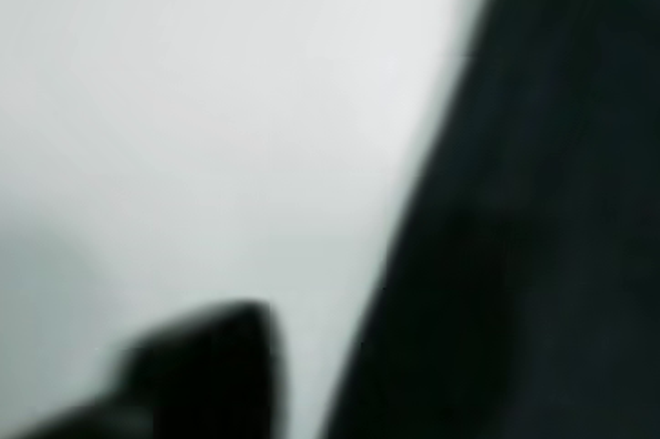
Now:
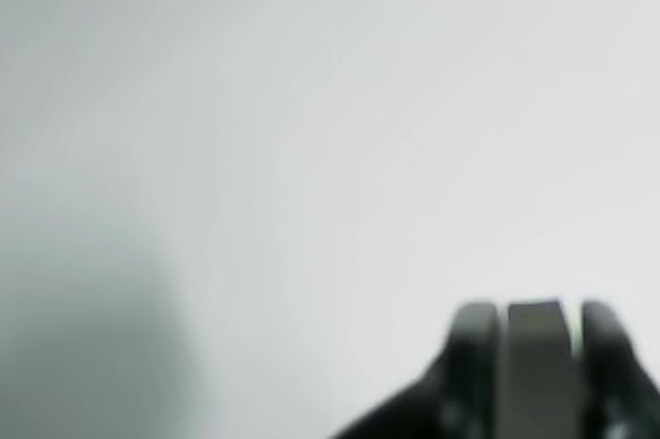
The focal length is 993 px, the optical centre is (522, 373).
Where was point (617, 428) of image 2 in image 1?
on the gripper
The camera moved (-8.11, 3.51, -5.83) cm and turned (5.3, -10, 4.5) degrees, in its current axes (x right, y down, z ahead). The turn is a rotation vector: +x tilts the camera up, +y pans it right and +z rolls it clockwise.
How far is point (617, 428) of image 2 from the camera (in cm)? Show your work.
Match in image 1: it moves with the camera, so can't triangulate
Depth ≈ 9.9 cm
